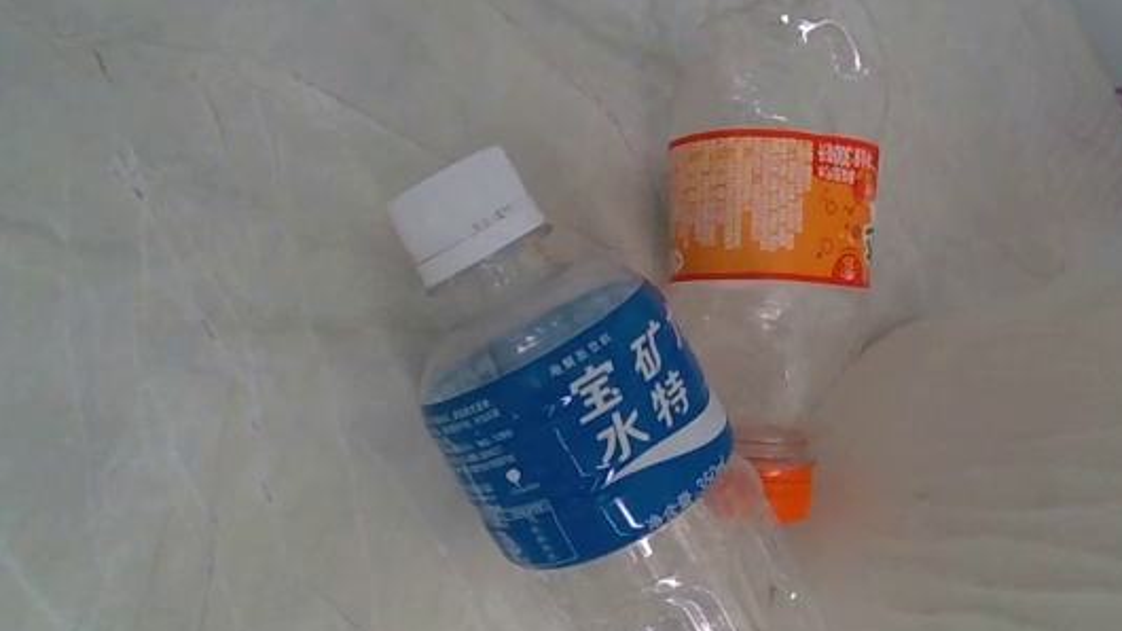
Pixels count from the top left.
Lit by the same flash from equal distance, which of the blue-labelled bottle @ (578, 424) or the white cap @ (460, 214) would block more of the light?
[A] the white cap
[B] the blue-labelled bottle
[B]
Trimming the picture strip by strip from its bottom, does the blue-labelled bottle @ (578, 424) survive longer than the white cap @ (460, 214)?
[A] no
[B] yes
[A]
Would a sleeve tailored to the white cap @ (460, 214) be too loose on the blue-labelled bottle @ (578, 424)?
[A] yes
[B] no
[B]
